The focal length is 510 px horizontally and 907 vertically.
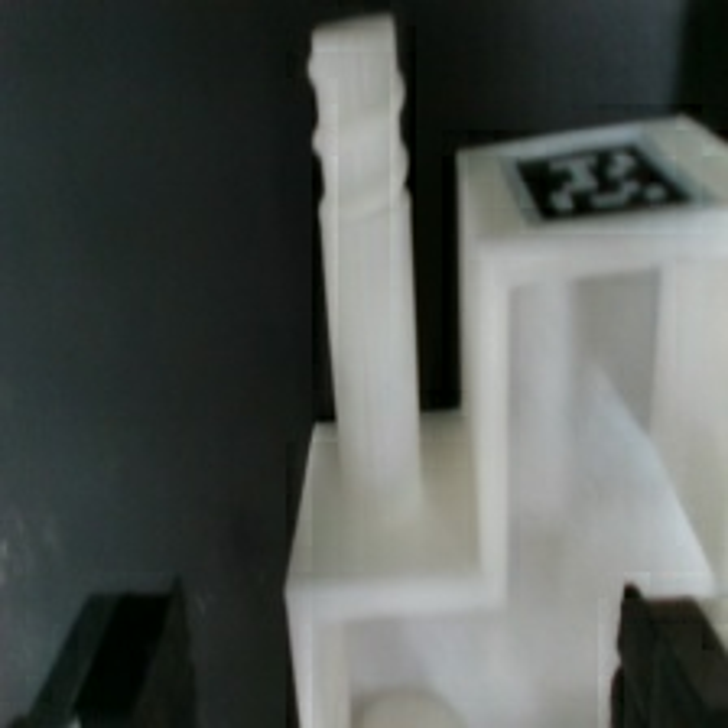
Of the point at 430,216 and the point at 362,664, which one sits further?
the point at 362,664

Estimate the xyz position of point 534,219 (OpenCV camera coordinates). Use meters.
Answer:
(0.024, -0.011, 0.074)

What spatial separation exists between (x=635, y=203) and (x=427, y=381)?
4.4 cm

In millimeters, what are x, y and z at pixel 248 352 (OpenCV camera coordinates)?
(-25, -1, 105)

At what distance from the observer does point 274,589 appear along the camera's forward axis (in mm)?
119

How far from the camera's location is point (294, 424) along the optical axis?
0.108m

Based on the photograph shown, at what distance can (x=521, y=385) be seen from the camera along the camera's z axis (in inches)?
4.04

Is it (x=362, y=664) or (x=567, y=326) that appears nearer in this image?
(x=567, y=326)

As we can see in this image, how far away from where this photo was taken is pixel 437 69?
0.302ft

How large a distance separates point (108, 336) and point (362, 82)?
63 millimetres

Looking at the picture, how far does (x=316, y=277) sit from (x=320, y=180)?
1.1cm

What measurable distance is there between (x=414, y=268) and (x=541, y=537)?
0.142 ft

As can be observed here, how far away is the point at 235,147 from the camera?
95 mm

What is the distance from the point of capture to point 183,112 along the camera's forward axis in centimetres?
9.5

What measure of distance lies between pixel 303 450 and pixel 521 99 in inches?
2.29

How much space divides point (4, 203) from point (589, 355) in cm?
11.6

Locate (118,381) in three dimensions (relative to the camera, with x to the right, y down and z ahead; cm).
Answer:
(-5.3, 0.3, 10.8)

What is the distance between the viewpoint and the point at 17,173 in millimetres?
99

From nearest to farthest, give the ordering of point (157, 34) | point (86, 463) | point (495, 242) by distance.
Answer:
point (495, 242) → point (157, 34) → point (86, 463)

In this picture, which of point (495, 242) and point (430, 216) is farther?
point (430, 216)

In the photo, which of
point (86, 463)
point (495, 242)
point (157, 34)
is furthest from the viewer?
point (86, 463)

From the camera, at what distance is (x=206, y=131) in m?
0.095

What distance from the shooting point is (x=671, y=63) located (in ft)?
0.292
